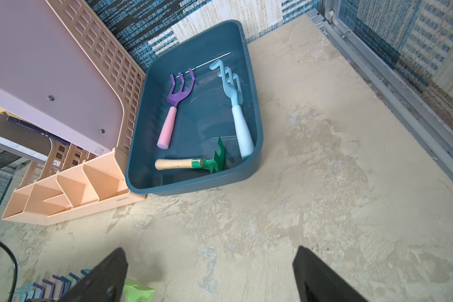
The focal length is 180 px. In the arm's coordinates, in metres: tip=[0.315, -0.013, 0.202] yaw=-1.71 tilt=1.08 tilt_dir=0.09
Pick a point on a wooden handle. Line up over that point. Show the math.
Wooden handle: at (188, 164)
Going straight down, the gripper lands at: (266, 277)
Offset right in the image ≈ -0.115 m
Offset up in the image ≈ 0.172 m
Image right, in the arm's axes = (cos(yaw), sin(yaw)) = (cos(-1.71), sin(-1.71)) = (-0.139, -0.990)
Image up, in the arm's axes = (-sin(yaw), cos(yaw)) = (0.990, -0.139)
Move = offset right × image right + offset up × image up = -0.115 × (-0.139, -0.990) + 0.172 × (0.990, -0.139) = (0.186, 0.090) m
Target = tip + move = (0.315, -0.013) + (0.186, 0.090) = (0.501, 0.077) m
Distance to move = √(0.186² + 0.090²) = 0.207 m
Lined up before moving (within 0.02 m)? 0.207 ≥ 0.02, so no
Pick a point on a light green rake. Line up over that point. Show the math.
Light green rake: at (135, 295)
Going straight down, the gripper lands at: (266, 277)
Offset right in the image ≈ -0.182 m
Offset up in the image ≈ -0.022 m
Image right, in the arm's axes = (cos(yaw), sin(yaw)) = (cos(-1.71), sin(-1.71)) = (-0.139, -0.990)
Image up, in the arm's axes = (-sin(yaw), cos(yaw)) = (0.990, -0.139)
Move = offset right × image right + offset up × image up = -0.182 × (-0.139, -0.990) + (-0.022) × (0.990, -0.139) = (0.004, 0.183) m
Target = tip + move = (0.315, -0.013) + (0.004, 0.183) = (0.319, 0.170) m
Distance to move = √(0.004² + 0.183²) = 0.183 m
Lined up before moving (within 0.02 m)? 0.183 ≥ 0.02, so no
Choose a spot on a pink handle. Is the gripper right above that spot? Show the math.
Pink handle: at (173, 111)
Going straight down, the gripper lands at: (266, 277)
Offset right in the image ≈ -0.165 m
Offset up in the image ≈ 0.316 m
Image right, in the arm's axes = (cos(yaw), sin(yaw)) = (cos(-1.71), sin(-1.71)) = (-0.139, -0.990)
Image up, in the arm's axes = (-sin(yaw), cos(yaw)) = (0.990, -0.139)
Move = offset right × image right + offset up × image up = -0.165 × (-0.139, -0.990) + 0.316 × (0.990, -0.139) = (0.336, 0.119) m
Target = tip + move = (0.315, -0.013) + (0.336, 0.119) = (0.651, 0.106) m
Distance to move = √(0.336² + 0.119²) = 0.356 m
Lined up (within 0.02 m)? 0.356 ≥ 0.02, so no
